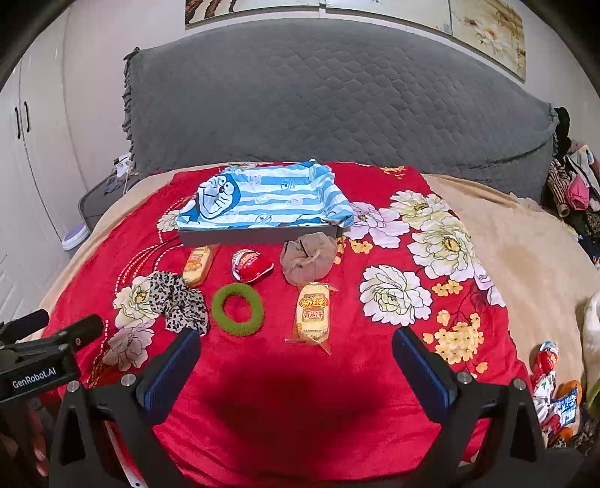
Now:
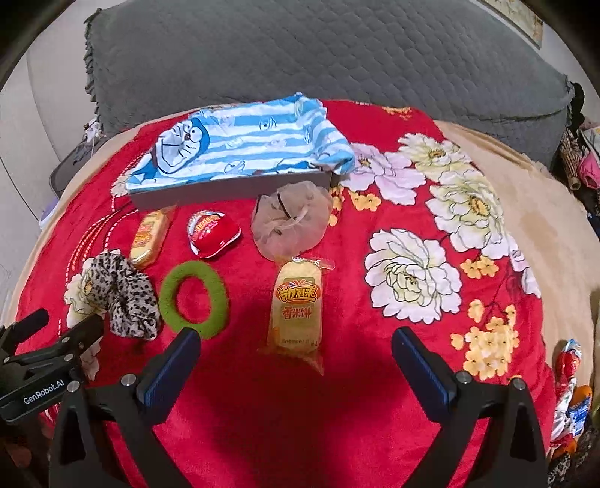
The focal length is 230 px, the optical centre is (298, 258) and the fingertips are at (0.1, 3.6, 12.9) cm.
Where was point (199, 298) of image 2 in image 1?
[242, 309]
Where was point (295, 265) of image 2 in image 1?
[311, 286]
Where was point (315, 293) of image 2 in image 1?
[325, 302]
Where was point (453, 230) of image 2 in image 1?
[427, 264]
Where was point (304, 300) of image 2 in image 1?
[318, 307]
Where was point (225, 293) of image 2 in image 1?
[262, 306]
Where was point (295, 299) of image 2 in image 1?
[312, 306]
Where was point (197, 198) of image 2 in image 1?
[236, 239]
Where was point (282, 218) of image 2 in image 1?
[302, 256]
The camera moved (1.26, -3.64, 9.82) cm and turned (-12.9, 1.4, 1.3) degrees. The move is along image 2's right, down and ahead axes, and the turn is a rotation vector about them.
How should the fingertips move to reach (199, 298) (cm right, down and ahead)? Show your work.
In image 1: (242, 309)
Lens distortion: small
Without the rotation = (242, 309) rotated by (12.9, -1.4, -1.3) degrees = (238, 258)
Parallax in y = 258 − 298 = -40 px
Pixels from centre = 258 − 258 = 0 px
Depth = (focal length × move down − pixels from centre × move ahead) ÷ parallax = (230 × (-3.64) − 0 × 9.82) ÷ (-40) = (-837.2 − 0) ÷ (-40) = -837.2 ÷ (-40) = 20.9 cm
Right of the camera ≈ -9.8 cm
Down from the camera ≈ 3.9 cm
From the fingertips = (right, down, depth) − fingertips = (-9.8, 3.9, 20.9) − (0.1, 3.6, 12.9) = (-9.9, 0.3, 8.0) cm
Between the fingers? no
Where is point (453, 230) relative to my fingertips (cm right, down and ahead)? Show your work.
In image 1: (427, 264)
Lens distortion: too large to triangulate
Depth ≈ 23.0 cm
Right of the camera ≈ 18.7 cm
Down from the camera ≈ -3.4 cm
From the fingertips = (right, down, depth) − fingertips = (18.7, -3.4, 23.0) − (0.1, 3.6, 12.9) = (18.6, -7.0, 10.1) cm
Between the fingers? no
